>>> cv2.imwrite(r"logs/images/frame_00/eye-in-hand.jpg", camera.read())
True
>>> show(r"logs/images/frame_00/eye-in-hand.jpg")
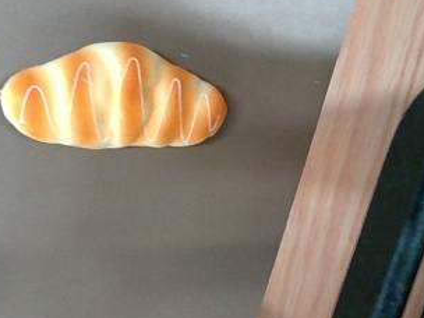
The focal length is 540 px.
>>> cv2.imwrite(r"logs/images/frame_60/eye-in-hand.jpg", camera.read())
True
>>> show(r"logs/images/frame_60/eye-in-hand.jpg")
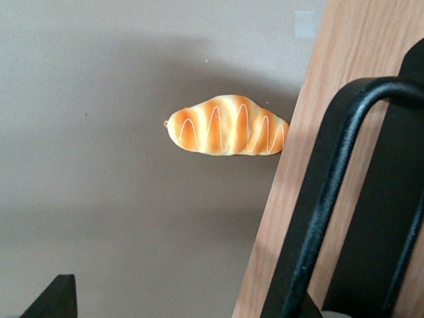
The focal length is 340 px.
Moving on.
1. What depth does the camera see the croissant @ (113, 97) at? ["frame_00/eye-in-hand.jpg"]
12 in
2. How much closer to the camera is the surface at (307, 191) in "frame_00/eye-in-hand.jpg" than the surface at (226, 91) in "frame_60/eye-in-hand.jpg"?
7 in
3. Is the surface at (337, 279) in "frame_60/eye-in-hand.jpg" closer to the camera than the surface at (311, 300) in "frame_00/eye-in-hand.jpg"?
Yes
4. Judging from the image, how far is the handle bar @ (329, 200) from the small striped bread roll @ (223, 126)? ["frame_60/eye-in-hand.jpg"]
9 in
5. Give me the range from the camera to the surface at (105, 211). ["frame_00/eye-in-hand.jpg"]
14 in
